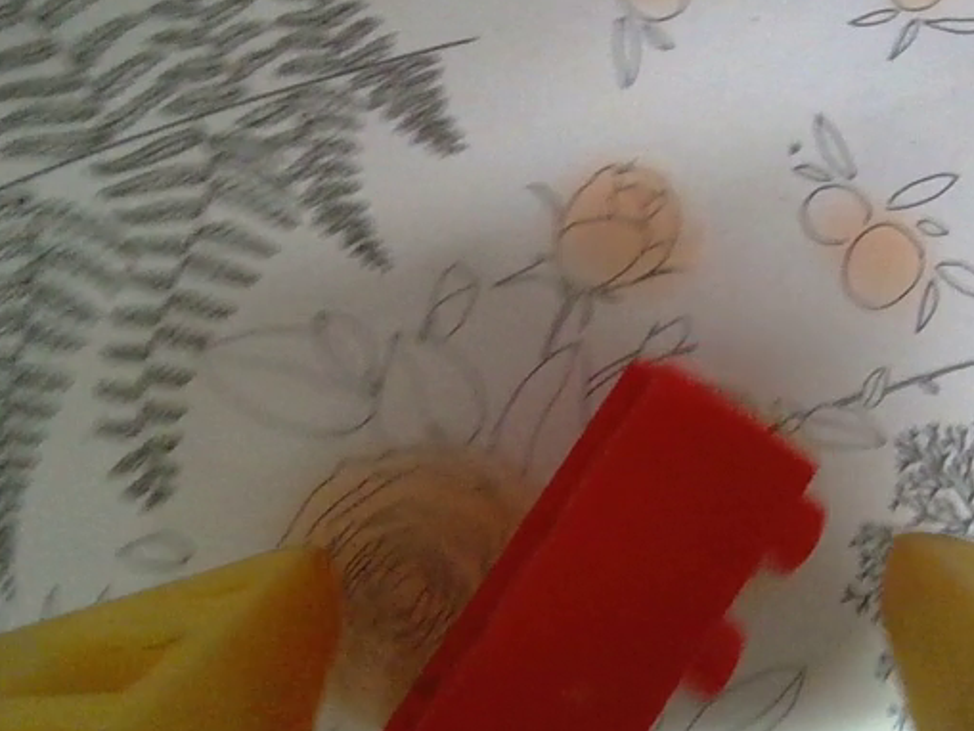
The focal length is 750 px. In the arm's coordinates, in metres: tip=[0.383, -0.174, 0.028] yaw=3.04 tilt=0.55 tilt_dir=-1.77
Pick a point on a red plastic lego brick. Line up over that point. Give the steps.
Red plastic lego brick: pixel (601, 605)
Where the gripper would land: (608, 578)
Gap right in the image ≈ -0.001 m
Gap up in the image ≈ 0.003 m
Image right, in the arm's axes = (cos(yaw), sin(yaw)) = (cos(3.04), sin(3.04)) = (-0.995, 0.101)
Image up, in the arm's axes = (-sin(yaw), cos(yaw)) = (-0.101, -0.995)
Move = gap right × image right + gap up × image up = -0.001 × (-0.995, 0.101) + 0.003 × (-0.101, -0.995) = (0.001, -0.003) m
Target = tip + move = (0.383, -0.174) + (0.001, -0.003) = (0.384, -0.177) m
Length of the move = √(0.001² + (-0.003)²) = 0.003 m
Lined up already (within 0.02 m)? 0.003 < 0.02, so yes
